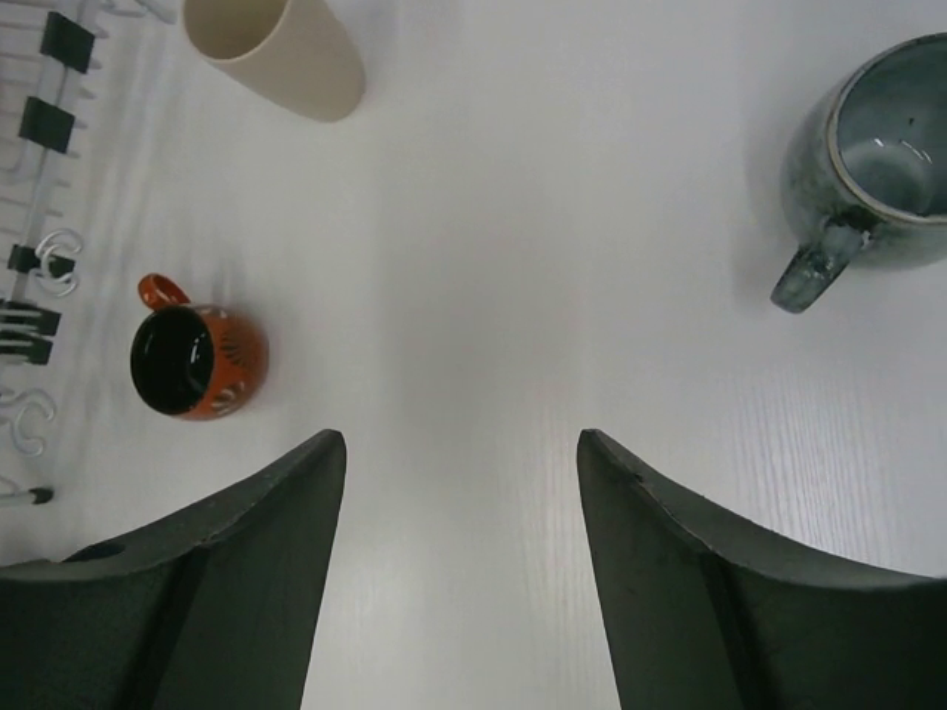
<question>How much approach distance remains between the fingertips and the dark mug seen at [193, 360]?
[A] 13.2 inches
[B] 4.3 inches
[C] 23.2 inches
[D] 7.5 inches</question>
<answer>[D] 7.5 inches</answer>
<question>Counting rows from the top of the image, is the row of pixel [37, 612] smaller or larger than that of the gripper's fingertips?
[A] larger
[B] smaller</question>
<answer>[A] larger</answer>
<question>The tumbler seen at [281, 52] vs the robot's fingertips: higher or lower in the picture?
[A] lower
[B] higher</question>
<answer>[B] higher</answer>
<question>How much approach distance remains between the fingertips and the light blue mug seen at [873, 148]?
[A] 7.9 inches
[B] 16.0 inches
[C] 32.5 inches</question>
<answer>[A] 7.9 inches</answer>
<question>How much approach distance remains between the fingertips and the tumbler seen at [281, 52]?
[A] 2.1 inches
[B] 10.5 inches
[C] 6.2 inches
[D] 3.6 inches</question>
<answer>[B] 10.5 inches</answer>
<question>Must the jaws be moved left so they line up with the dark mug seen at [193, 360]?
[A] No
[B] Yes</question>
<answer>[B] Yes</answer>
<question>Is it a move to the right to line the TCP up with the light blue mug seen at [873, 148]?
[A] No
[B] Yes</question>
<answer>[B] Yes</answer>
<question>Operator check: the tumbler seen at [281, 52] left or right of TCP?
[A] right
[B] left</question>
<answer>[B] left</answer>
